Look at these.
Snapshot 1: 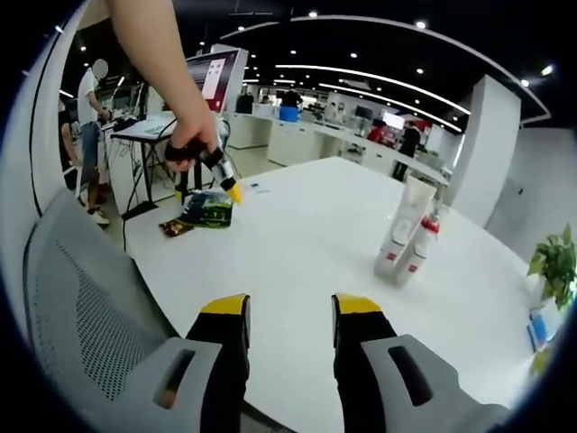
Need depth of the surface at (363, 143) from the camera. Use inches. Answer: 94.8
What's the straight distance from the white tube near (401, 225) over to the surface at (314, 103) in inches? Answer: 218.4
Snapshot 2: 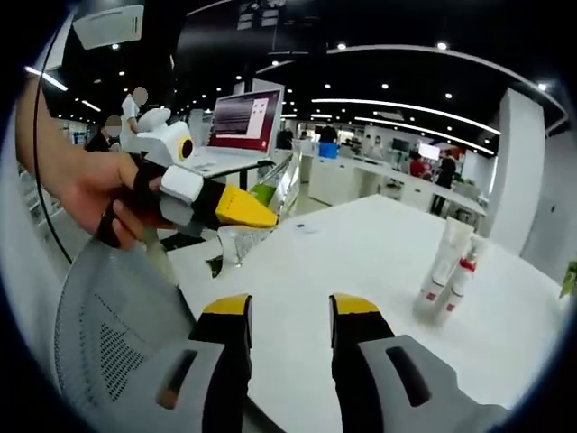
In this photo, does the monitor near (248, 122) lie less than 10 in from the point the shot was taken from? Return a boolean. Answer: false
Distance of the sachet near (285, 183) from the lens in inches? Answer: 6.1
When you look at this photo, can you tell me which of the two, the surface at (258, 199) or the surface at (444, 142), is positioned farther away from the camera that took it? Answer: surface at (444, 142)
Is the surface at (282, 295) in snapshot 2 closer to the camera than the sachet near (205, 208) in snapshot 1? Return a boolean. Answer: true
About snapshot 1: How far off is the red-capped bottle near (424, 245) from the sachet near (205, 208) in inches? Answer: 17.7
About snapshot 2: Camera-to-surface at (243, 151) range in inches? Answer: 24.1
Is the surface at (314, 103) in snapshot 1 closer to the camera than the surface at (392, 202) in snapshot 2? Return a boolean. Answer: false
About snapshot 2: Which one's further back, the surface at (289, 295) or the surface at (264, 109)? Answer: surface at (264, 109)
